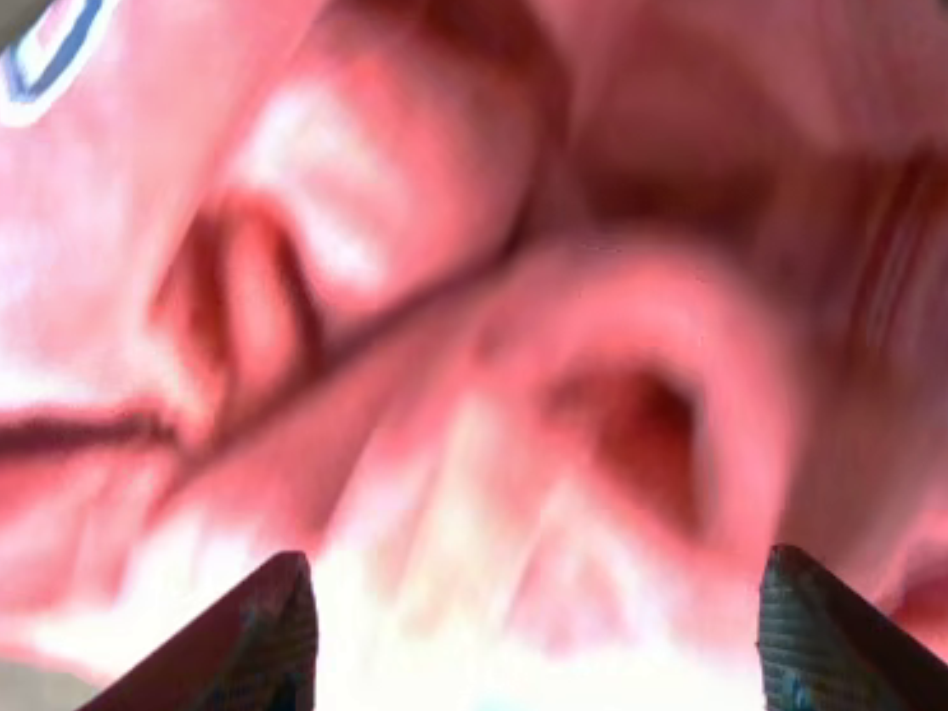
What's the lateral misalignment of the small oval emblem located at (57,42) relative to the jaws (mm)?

Left 95 mm.

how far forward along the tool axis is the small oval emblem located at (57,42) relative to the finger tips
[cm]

9.8 cm.

